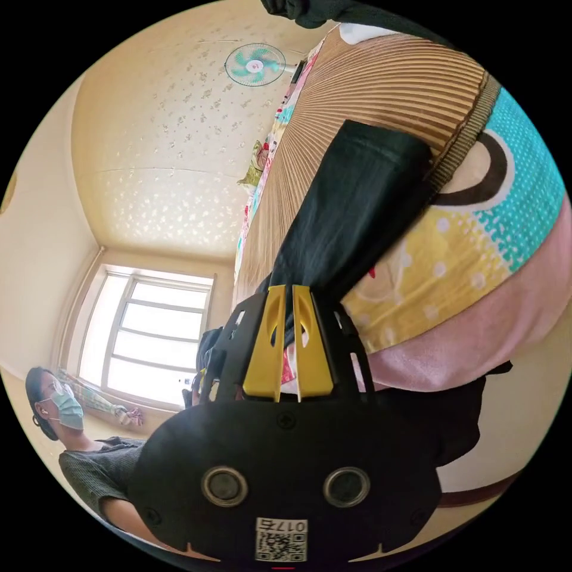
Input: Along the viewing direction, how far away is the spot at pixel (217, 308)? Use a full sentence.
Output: In camera coordinates, the spot at pixel (217, 308) has a depth of 1.89 metres.
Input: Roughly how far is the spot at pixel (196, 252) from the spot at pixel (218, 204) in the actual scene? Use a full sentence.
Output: The actual distance between the spot at pixel (196, 252) and the spot at pixel (218, 204) is close to 0.81 metres.
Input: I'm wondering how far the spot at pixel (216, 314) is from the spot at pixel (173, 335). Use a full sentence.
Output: Measured point to point, the spot at pixel (173, 335) and the spot at pixel (216, 314) are 0.59 metres apart.
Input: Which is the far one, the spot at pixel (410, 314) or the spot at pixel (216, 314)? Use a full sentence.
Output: When the spot at pixel (410, 314) and the spot at pixel (216, 314) are compared by camera distance, the farther is the spot at pixel (216, 314).
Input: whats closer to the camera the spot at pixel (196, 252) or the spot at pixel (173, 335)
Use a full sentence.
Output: Between the spot at pixel (196, 252) and the spot at pixel (173, 335), the one that comes first in depth is the spot at pixel (173, 335).
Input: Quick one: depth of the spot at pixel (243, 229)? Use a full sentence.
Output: The spot at pixel (243, 229) is at a depth of 1.45 metres.
